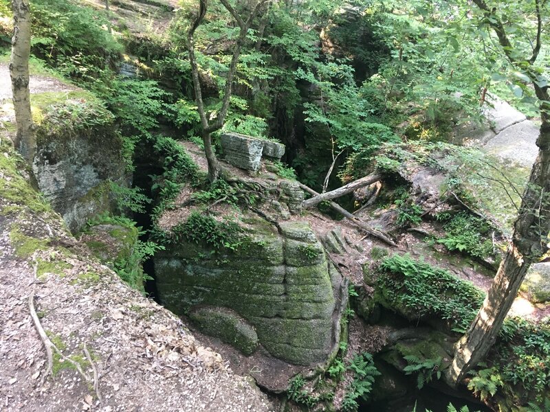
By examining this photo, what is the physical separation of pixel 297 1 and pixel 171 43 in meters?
7.18

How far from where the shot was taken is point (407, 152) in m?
12.1

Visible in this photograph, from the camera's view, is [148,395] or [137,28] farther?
[137,28]

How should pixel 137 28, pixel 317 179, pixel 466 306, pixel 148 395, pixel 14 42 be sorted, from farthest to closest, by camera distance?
pixel 317 179 > pixel 137 28 > pixel 466 306 > pixel 14 42 > pixel 148 395

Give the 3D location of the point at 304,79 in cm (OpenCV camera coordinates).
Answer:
(138, -582, 1472)

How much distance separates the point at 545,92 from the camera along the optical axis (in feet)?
13.9

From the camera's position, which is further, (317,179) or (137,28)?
(317,179)

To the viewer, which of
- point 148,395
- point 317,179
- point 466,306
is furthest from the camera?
point 317,179

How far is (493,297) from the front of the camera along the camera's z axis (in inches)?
249

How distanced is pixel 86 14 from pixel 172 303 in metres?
7.81

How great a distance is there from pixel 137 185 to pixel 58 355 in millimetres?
7852

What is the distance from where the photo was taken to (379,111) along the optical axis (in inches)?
548

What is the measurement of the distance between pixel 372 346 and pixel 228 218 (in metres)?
5.38

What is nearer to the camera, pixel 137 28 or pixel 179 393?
pixel 179 393

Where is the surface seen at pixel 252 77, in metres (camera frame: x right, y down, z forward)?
(-0.80, -4.61, 11.41)

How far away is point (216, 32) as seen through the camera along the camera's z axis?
9828 millimetres

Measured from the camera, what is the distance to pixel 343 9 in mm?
16266

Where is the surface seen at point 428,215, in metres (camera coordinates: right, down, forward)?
(5.26, 0.32, 10.91)

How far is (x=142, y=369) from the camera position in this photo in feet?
8.53

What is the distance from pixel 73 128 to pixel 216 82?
5.56 metres

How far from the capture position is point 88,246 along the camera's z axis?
570cm

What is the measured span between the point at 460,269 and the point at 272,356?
590 cm

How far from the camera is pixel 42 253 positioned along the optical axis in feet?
10.7
